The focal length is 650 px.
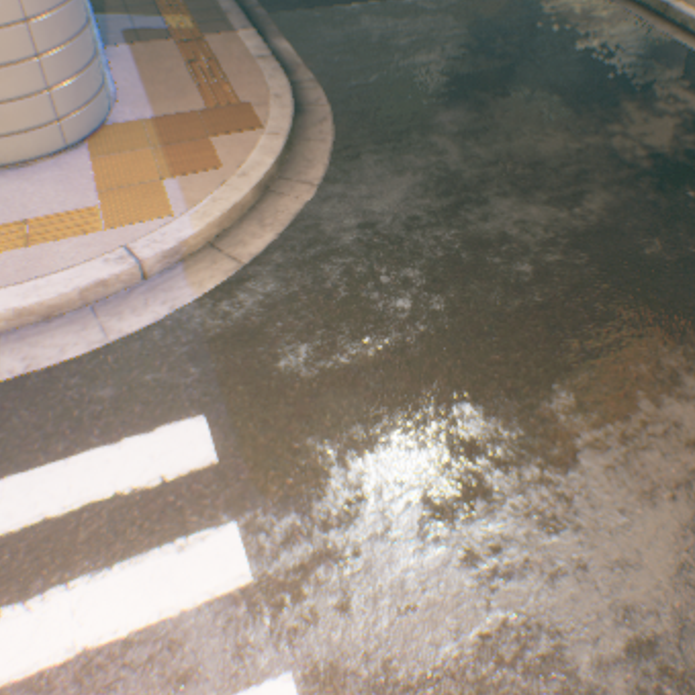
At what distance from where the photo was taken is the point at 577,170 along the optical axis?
5.89 m

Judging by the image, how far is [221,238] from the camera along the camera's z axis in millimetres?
5193

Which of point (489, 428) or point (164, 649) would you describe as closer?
point (164, 649)

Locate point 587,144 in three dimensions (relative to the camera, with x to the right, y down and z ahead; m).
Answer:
(2.43, -2.06, 6.19)

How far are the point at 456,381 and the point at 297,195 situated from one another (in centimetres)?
228

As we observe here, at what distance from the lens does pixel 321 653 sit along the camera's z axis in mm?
3340

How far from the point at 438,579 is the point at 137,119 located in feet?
15.5

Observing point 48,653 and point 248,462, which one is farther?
point 248,462

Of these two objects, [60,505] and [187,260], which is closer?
[60,505]

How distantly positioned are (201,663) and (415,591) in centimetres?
105

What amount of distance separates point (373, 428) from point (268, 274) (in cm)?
154

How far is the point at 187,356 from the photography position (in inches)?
176

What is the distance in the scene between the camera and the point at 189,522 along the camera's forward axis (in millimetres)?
3751

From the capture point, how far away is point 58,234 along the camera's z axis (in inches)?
194

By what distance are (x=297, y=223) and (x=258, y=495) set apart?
237cm

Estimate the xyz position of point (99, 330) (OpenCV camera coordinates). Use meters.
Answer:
(-1.65, -0.15, 4.59)

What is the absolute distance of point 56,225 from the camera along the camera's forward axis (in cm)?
498

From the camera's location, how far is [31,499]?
384 cm

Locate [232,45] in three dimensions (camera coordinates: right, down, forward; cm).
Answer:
(-127, -336, 697)

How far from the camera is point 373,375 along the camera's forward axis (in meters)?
4.36

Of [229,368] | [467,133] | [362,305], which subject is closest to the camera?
[229,368]

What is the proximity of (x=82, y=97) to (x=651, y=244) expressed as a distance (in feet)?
16.2

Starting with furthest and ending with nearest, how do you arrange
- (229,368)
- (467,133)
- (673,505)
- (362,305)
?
1. (467,133)
2. (362,305)
3. (229,368)
4. (673,505)
